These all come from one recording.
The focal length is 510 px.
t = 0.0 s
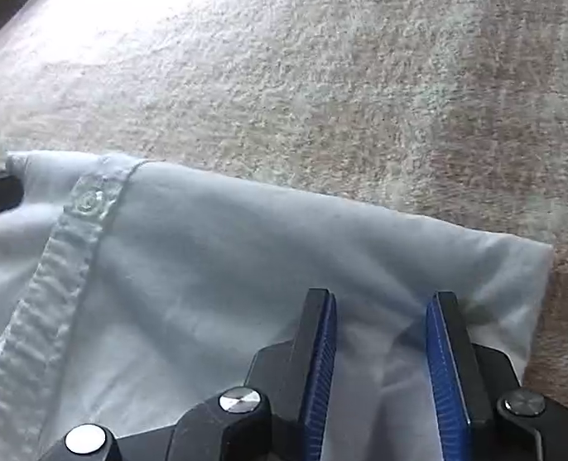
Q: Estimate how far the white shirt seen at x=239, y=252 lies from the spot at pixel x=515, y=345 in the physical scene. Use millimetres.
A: 80 millimetres
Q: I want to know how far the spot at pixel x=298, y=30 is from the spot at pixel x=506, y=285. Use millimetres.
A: 162 millimetres
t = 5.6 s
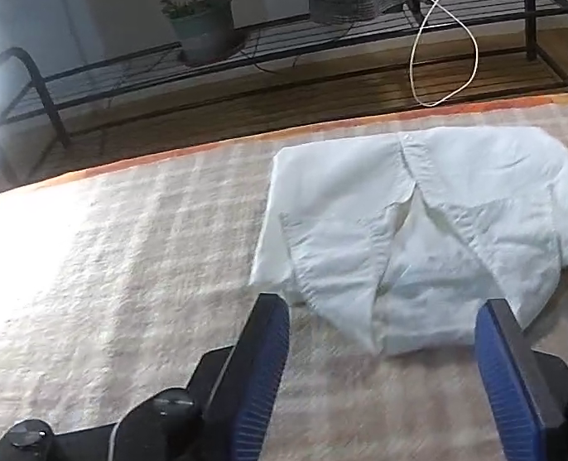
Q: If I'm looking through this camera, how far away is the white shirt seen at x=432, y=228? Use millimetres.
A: 397 millimetres
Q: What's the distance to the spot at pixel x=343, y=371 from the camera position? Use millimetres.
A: 329 millimetres
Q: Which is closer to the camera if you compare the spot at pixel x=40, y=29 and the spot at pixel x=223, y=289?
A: the spot at pixel x=223, y=289
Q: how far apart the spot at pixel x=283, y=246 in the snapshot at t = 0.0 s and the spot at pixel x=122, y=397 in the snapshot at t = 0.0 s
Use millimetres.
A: 68 millimetres
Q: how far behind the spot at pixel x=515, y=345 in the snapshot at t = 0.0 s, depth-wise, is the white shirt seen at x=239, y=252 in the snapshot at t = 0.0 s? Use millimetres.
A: 39 millimetres
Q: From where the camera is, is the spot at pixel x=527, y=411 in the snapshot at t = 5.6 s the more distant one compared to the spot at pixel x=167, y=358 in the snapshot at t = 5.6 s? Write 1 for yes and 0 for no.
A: 0
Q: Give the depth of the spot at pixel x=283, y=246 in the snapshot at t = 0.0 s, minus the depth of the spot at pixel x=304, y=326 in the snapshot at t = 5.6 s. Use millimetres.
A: -226 millimetres
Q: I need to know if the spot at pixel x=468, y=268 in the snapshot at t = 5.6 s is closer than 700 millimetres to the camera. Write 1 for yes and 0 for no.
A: 1
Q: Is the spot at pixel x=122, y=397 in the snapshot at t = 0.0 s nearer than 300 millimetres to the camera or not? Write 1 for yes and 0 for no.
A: 1
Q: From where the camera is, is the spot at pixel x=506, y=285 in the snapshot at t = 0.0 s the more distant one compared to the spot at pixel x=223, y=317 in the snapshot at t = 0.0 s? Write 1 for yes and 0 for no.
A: 0
